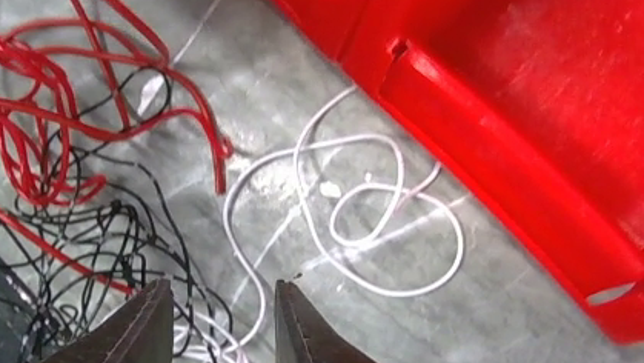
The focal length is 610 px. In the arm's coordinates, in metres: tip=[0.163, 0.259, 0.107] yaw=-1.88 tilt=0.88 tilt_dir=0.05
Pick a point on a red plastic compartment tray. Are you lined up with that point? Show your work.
Red plastic compartment tray: at (524, 3)
Spot straight below the gripper: (328, 253)
Gap right in the image ≈ 0.068 m
Gap up in the image ≈ 0.087 m
Image right, in the arm's axes = (cos(yaw), sin(yaw)) = (cos(-1.88), sin(-1.88)) = (-0.304, -0.953)
Image up, in the arm's axes = (-sin(yaw), cos(yaw)) = (0.953, -0.304)
Move = gap right × image right + gap up × image up = 0.068 × (-0.304, -0.953) + 0.087 × (0.953, -0.304) = (0.062, -0.091) m
New position = tip + move = (0.163, 0.259) + (0.062, -0.091) = (0.225, 0.168) m
Length of the move = √(0.062² + (-0.091)²) = 0.110 m
Lined up (within 0.02 m)? 0.110 ≥ 0.02, so no
